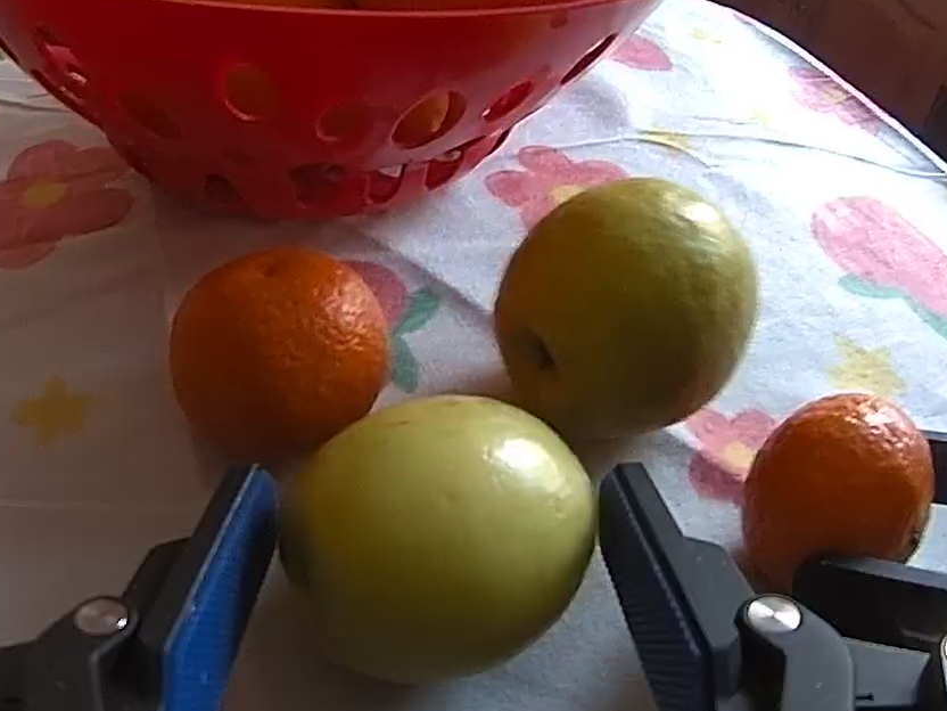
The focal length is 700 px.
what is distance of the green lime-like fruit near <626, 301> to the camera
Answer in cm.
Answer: Looks like 13.1 centimetres.
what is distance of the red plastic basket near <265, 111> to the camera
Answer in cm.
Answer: Looks like 13.5 centimetres.
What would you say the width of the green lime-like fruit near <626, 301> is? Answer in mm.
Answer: Around 58 millimetres, I'd say.
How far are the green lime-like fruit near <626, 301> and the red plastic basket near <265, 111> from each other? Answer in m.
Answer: About 0.081 metres, straight-line.
